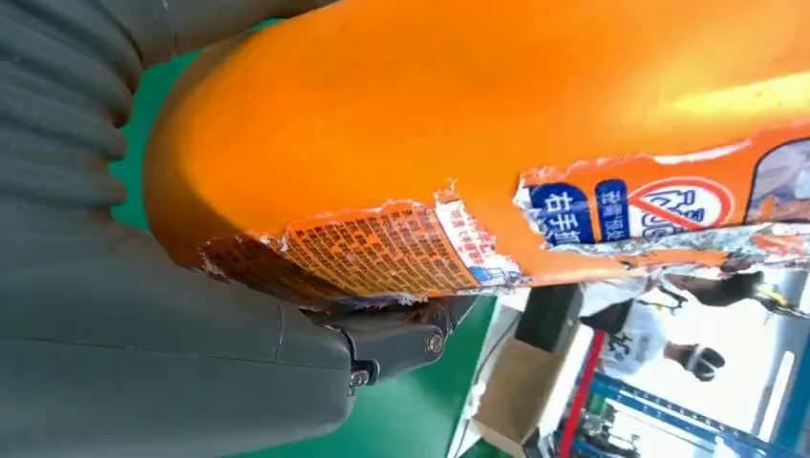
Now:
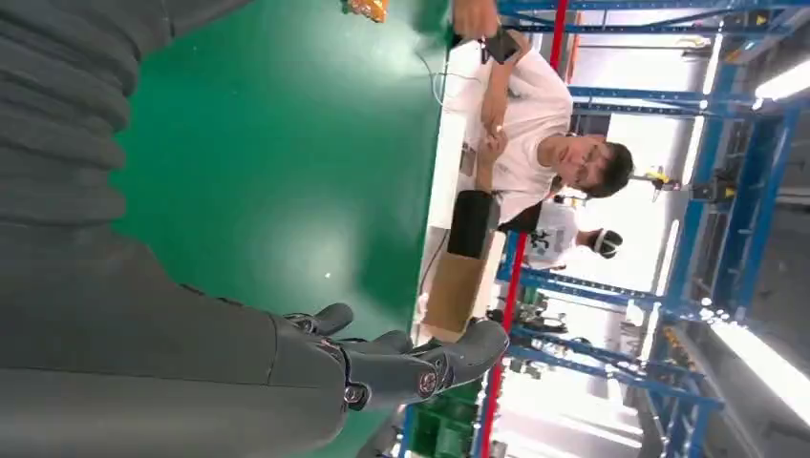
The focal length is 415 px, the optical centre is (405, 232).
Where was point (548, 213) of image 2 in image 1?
[635, 315]
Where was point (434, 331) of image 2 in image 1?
[485, 431]
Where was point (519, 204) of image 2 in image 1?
[606, 298]
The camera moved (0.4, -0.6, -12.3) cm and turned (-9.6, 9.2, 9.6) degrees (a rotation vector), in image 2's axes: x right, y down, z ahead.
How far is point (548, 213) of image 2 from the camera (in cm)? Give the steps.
In image 1: (635, 315)
Lens distortion: small
With the camera's turn undone = (635, 315) rotated by (9.6, -9.2, -9.6) degrees = (556, 210)
Parallax in x = 556 − 548 = 8 px, too small to triangulate
Depth by eye ≈ 256.6 cm
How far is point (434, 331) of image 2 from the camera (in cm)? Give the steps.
In image 1: (485, 431)
Lens distortion: small
With the camera's turn undone = (485, 431) rotated by (9.6, -9.2, -9.6) degrees = (439, 339)
Parallax in y = 339 − 331 = 8 px, too small to triangulate
Depth by eye ≈ 103.1 cm
